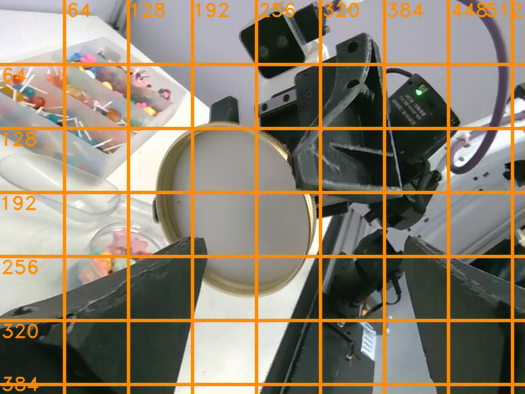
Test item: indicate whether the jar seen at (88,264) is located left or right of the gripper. left
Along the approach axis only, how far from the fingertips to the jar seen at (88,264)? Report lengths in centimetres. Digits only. 9.3
